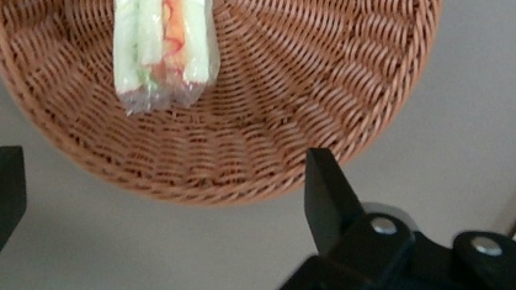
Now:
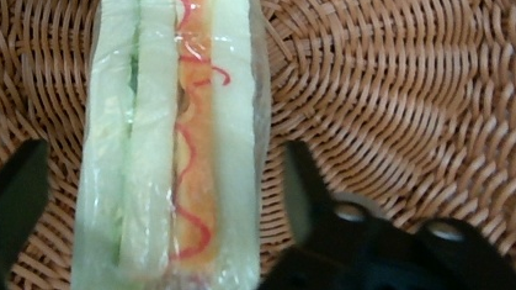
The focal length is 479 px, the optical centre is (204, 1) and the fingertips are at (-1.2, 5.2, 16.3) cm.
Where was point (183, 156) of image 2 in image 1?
[167, 13]
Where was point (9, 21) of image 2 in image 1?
out of view
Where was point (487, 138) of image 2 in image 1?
[369, 28]
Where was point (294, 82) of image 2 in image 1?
[242, 1]
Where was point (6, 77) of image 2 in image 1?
[55, 16]
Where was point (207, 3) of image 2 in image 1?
out of view
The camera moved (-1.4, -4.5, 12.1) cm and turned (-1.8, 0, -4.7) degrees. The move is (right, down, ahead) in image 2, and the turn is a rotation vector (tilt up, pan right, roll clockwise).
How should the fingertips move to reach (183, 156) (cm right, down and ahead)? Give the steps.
In image 1: (167, 13)
Lens distortion: small
Without the rotation = (167, 13) rotated by (1.8, 0, 4.7) degrees = (167, -5)
Parallax in y = -5 − 156 = -161 px
Pixels from centre = -5 − 1 = -6 px
Depth = (focal length × move down − pixels from centre × move ahead) ÷ parallax = (479 × (-4.5) − (-6) × 12.1) ÷ (-161) = (-2155.5 − (-72.6)) ÷ (-161) = -2082.9 ÷ (-161) = 12.9 cm
Right of the camera = (x − centre x) × depth ÷ focal length = (183 − 204) × 12.9 ÷ 479 = -0.6 cm
Down from the camera = (y − centre y) × depth ÷ focal length = (156 − 1) × 12.9 ÷ 479 = 4.2 cm
Offset = (right, down, depth) − fingertips = (-0.6, 4.2, 12.9) − (-1.2, 5.2, 16.3) = (0.6, -1.0, -3.4) cm
Between the fingers? maybe
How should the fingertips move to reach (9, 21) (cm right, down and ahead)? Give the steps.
In image 1: out of view, so can't triangulate
Depth ≈ 22.2 cm
Right of the camera = (x − centre x) × depth ÷ focal length = (9 − 204) × 22.2 ÷ 479 = -9.0 cm
Down from the camera = (y − centre y) × depth ÷ focal length = (21 − 1) × 22.2 ÷ 479 = 0.9 cm
Offset = (right, down, depth) − fingertips = (-9.0, 0.9, 22.2) − (-1.2, 5.2, 16.3) = (-7.8, -4.3, 5.9) cm
Between the fingers? no
